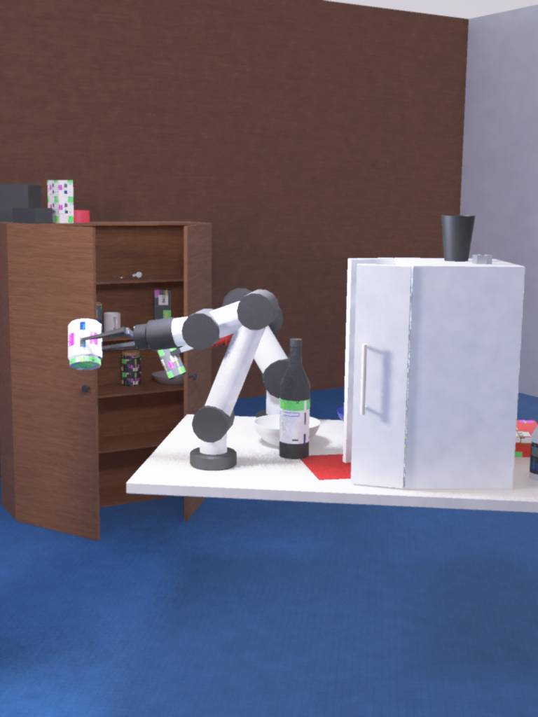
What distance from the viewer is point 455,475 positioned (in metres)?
2.27

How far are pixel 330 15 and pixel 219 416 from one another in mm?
4552

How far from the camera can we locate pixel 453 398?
2.24m

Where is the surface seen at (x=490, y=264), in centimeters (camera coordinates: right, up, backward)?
(50.5, 21.5, -226.6)

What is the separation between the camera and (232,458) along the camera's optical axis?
7.923 ft

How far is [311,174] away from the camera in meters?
6.37

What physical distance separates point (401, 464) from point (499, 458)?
0.741 ft

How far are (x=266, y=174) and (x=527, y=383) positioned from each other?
221.0 centimetres

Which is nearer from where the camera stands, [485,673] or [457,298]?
[457,298]

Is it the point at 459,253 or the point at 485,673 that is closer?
the point at 459,253

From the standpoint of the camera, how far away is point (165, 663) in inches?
109.46

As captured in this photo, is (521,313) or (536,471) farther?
(536,471)

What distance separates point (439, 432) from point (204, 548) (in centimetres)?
165.0

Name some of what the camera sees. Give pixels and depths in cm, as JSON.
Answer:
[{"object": "cup", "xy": [457, 237], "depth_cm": 232.1}, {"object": "jar", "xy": [85, 349], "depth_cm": 240.7}]

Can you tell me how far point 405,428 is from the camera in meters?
2.25

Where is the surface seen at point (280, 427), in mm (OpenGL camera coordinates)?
(29, -175, -2517)

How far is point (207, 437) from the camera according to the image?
2392mm

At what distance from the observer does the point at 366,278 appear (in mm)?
2210
